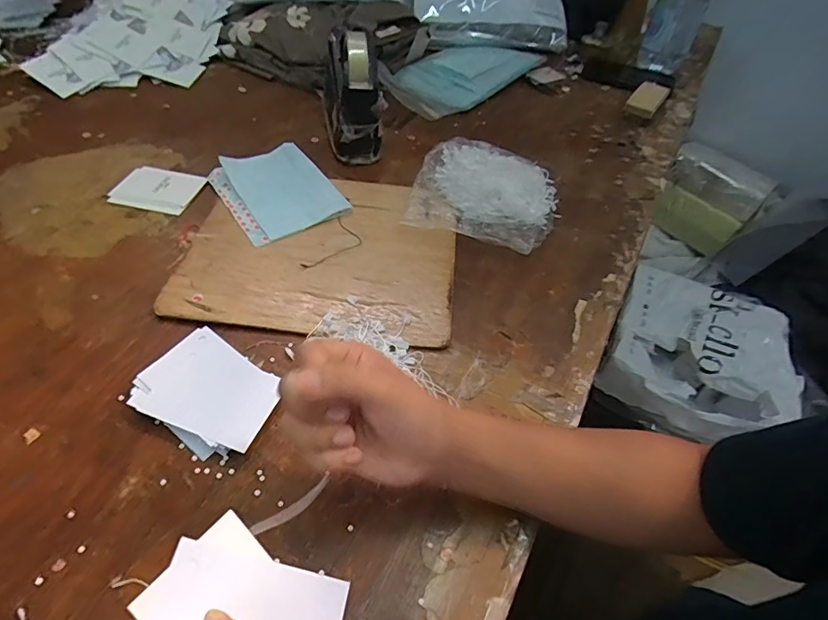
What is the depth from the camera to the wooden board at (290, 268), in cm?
53.5
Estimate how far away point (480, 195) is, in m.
0.58
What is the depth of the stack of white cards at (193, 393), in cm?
40.7
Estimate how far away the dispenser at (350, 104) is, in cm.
66.9
